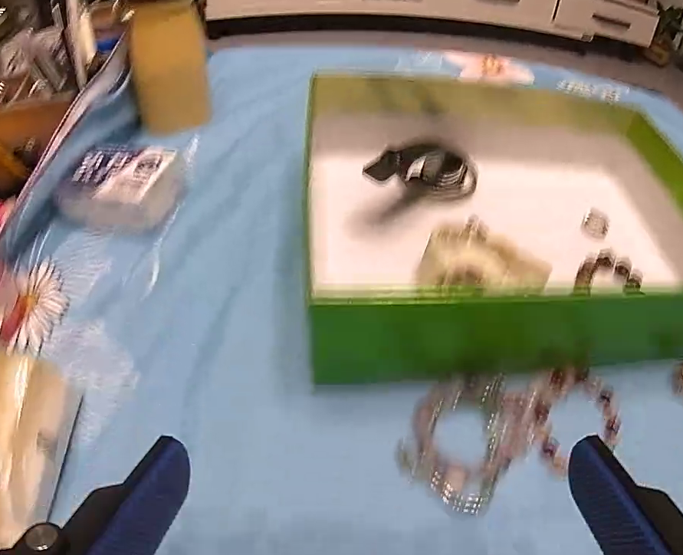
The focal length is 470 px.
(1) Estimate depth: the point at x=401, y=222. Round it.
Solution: roughly 31 cm
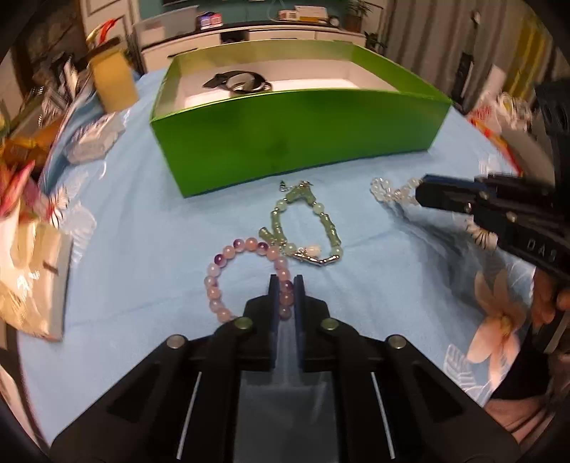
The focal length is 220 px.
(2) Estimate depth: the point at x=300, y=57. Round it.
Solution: roughly 25 cm
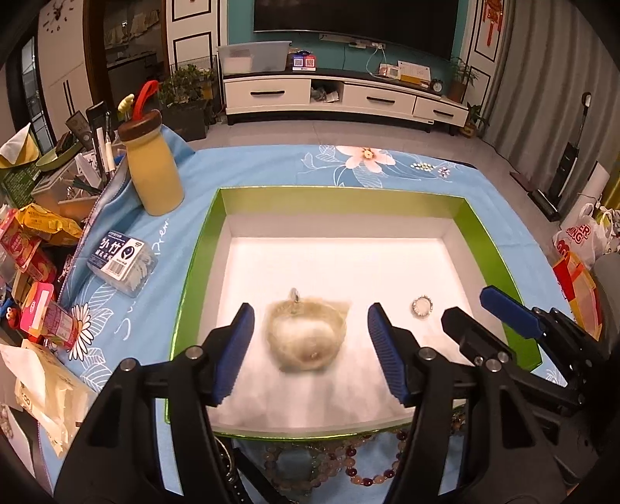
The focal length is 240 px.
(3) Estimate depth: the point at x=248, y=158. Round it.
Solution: roughly 38 cm
